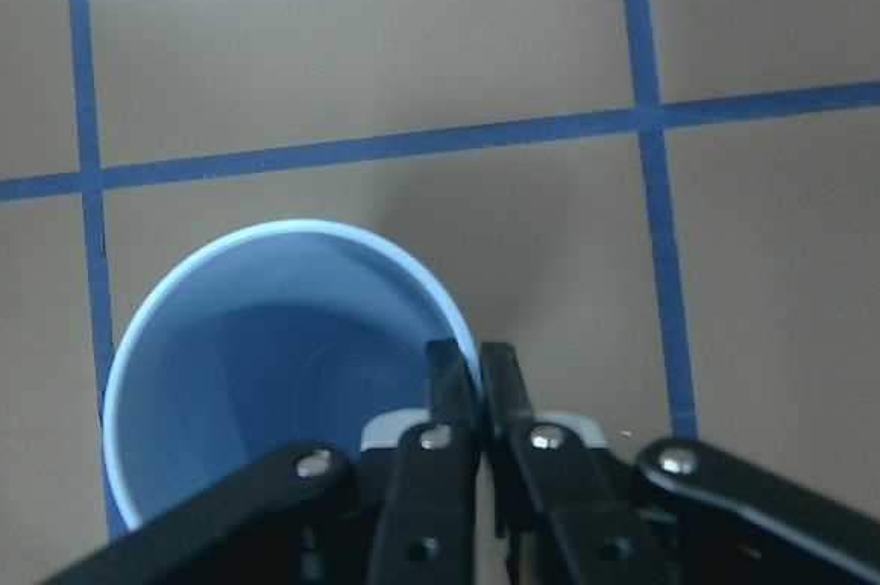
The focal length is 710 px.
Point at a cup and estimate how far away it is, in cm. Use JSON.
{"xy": [281, 372], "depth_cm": 22.5}
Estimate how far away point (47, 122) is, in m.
0.294
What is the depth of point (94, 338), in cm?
29.1
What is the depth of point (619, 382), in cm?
26.5
